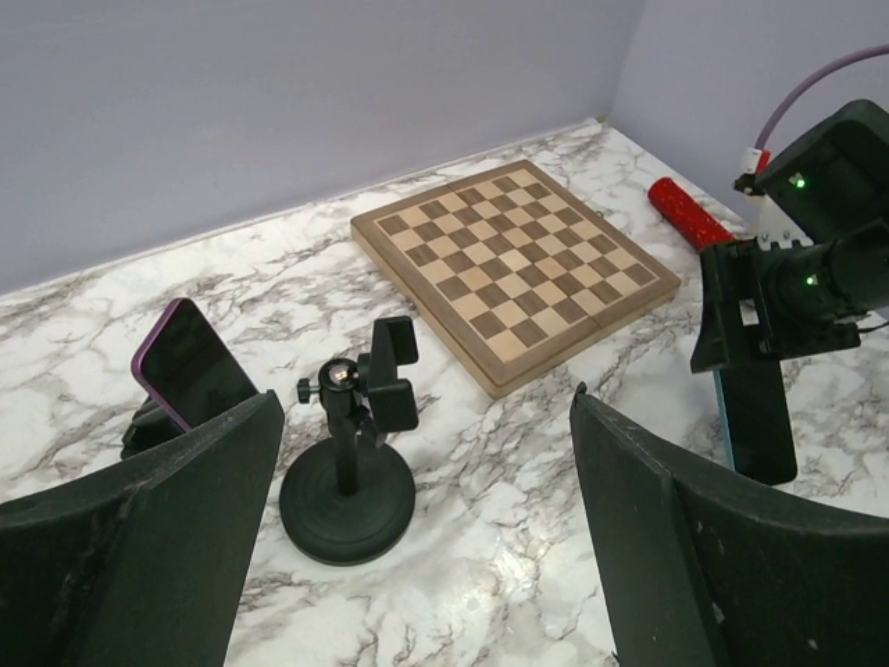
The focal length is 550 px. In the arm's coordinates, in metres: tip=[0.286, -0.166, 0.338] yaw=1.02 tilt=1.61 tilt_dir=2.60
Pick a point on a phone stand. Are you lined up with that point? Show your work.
Phone stand: at (347, 492)
Spot straight below the gripper: (392, 665)
Gap right in the image ≈ -0.045 m
Gap up in the image ≈ 0.117 m
Image right, in the arm's axes = (cos(yaw), sin(yaw)) = (cos(1.02), sin(1.02)) = (0.523, 0.852)
Image up, in the arm's axes = (-sin(yaw), cos(yaw)) = (-0.852, 0.523)
Move = gap right * image right + gap up * image up = -0.045 * (0.523, 0.852) + 0.117 * (-0.852, 0.523) = (-0.123, 0.023) m
New position = tip + move = (0.286, -0.166) + (-0.123, 0.023) = (0.163, -0.143) m
Length of the move = sqrt((-0.123)^2 + 0.023^2) = 0.125 m
Lined up (within 0.02 m)? 0.125 >= 0.02, so no
